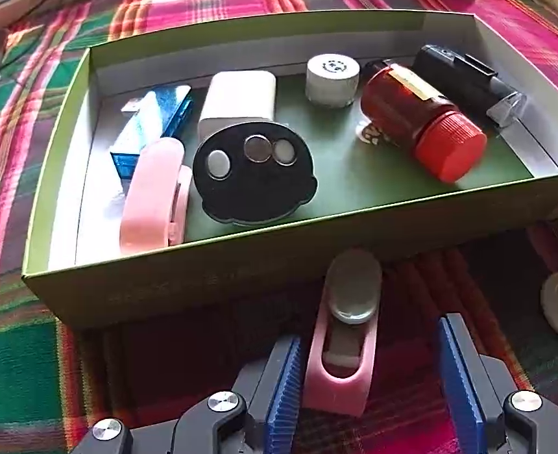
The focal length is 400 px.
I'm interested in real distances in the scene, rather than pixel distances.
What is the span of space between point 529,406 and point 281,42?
0.211 metres

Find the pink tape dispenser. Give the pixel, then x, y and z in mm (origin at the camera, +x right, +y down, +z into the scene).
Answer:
(344, 353), at (17, 35, 106)

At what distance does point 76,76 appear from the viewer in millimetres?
168

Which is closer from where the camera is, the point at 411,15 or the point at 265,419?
the point at 265,419

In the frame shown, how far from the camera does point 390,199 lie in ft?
0.529

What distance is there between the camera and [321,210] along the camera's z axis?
158 mm

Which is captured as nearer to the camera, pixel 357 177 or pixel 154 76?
pixel 357 177

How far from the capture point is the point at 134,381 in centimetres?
12.0

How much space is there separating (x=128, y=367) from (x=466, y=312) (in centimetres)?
12.1

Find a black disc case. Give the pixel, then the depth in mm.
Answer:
(254,174), 147 mm

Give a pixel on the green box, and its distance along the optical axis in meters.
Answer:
[218, 275], 0.118 meters

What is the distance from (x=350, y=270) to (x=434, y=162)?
0.067 meters

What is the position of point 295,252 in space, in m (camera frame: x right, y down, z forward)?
(0.005, 0.008, 0.119)

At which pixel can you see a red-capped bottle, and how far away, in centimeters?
[425, 122], 15.3 centimeters

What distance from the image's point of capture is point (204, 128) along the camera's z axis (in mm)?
166

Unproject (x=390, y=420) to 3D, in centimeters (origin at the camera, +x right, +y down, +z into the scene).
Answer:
(3.2, 6.0, 11.0)

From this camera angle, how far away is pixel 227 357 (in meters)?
0.125

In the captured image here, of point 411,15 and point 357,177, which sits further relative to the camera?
point 411,15

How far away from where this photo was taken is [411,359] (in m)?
0.121

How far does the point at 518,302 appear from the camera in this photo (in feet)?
0.429

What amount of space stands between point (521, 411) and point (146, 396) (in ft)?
0.354
